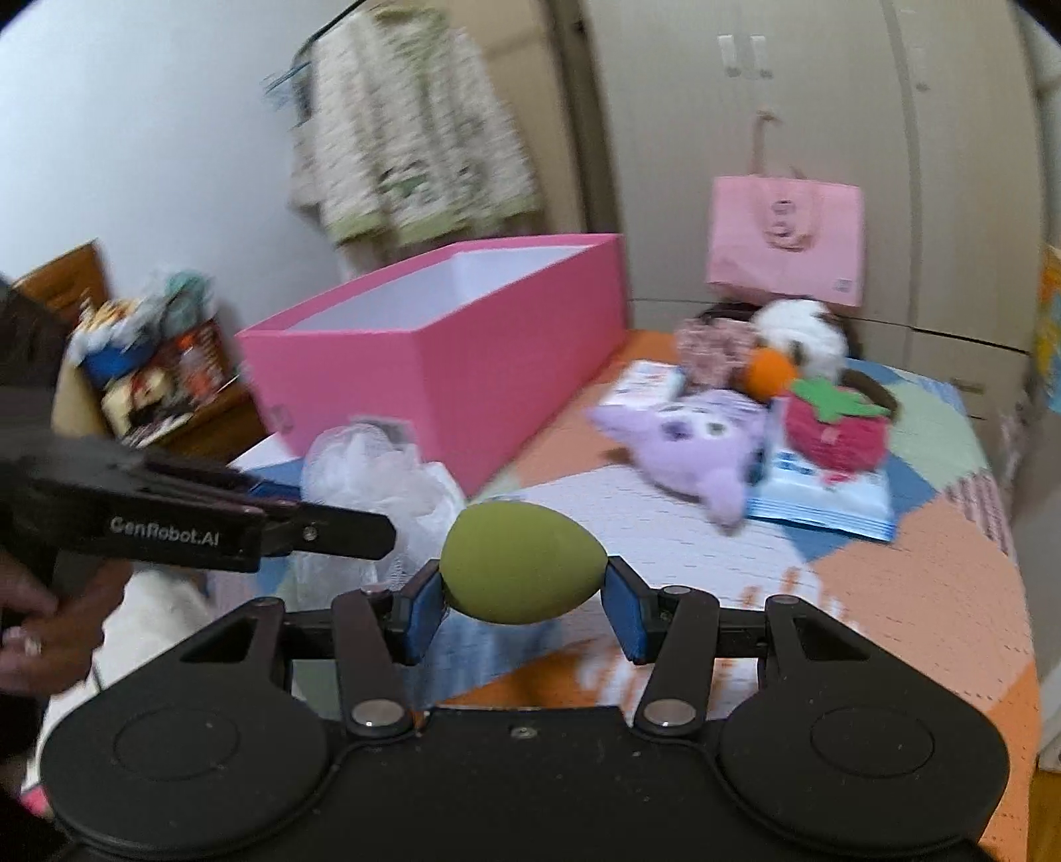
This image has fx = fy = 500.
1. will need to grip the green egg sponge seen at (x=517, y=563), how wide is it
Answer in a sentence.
The width of the green egg sponge seen at (x=517, y=563) is 0.045m.
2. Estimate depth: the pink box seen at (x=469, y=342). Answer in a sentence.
Relative to the camera, the pink box seen at (x=469, y=342) sits at a depth of 0.279m.
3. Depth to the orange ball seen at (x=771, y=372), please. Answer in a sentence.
The camera sees the orange ball seen at (x=771, y=372) at a depth of 0.319m.
